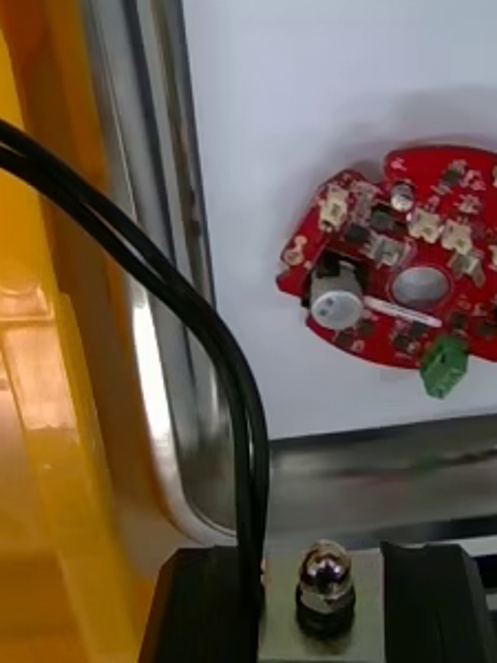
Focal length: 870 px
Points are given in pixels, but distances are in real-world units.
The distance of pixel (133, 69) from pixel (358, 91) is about 6.5 cm.
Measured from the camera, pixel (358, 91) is 24.4 cm away.
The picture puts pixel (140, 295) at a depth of 25.7 cm.
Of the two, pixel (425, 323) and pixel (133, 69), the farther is pixel (425, 323).
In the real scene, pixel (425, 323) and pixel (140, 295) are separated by 9.4 cm, point to point.
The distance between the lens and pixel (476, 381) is 31.0 cm.
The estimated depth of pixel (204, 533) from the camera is 31.2 cm.
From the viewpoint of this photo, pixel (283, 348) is 29.9 cm away.
